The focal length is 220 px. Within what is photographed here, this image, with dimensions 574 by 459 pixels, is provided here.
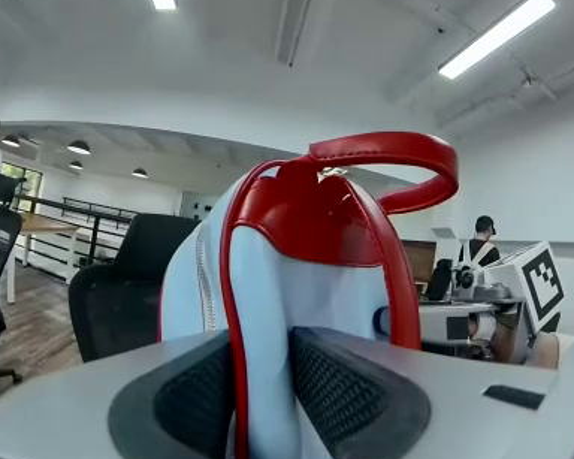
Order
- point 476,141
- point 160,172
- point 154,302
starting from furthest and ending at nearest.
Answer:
point 160,172 > point 476,141 > point 154,302

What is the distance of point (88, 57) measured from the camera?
2172 mm

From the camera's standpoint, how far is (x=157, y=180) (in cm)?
548.1

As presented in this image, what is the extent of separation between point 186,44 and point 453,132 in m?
4.377

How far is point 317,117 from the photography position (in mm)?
2771

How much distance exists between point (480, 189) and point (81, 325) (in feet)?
13.803

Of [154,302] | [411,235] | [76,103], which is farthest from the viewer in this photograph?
[411,235]

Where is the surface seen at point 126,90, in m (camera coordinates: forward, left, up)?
(2.349, 2.200, 1.906)

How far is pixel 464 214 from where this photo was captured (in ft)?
9.997

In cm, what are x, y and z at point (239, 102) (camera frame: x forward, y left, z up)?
(261.0, 59.6, 164.0)

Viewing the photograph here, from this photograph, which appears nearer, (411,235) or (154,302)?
(154,302)

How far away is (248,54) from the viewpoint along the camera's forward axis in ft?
8.444

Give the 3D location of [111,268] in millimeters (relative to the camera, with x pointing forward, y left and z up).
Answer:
(438, 406, -96)

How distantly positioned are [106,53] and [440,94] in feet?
16.240

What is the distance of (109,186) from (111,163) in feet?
2.113

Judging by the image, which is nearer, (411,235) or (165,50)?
(165,50)

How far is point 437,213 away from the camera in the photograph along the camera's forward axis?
3.294 metres

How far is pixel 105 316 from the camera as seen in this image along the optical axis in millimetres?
422

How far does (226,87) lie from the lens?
8.448 ft

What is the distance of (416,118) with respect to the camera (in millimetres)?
2994

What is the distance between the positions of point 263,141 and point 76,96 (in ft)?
9.658

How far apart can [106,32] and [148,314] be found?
166.70 inches
